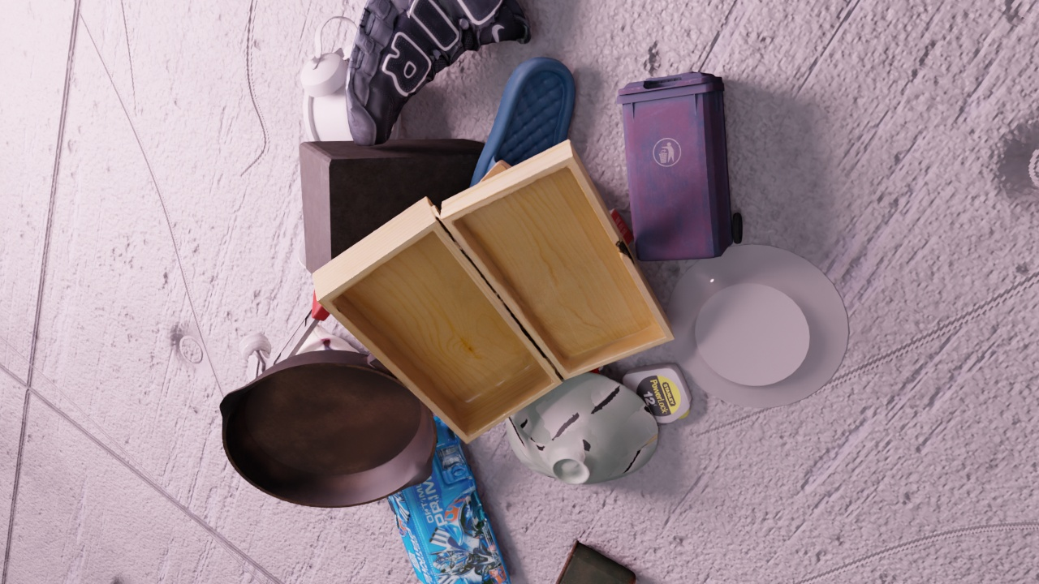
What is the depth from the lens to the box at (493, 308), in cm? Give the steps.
Opposite edges: (327, 311), (589, 177)
Physical size parallel to the image plane ~ 27.4 cm
Size in the image = sqrt((589 - 327)**2 + (311 - 177)**2) = 294 px
Focal length ~ 740 px
Depth = focal length * physical size / size in the image = 740 * 27.4 / 294 = 69.0 cm
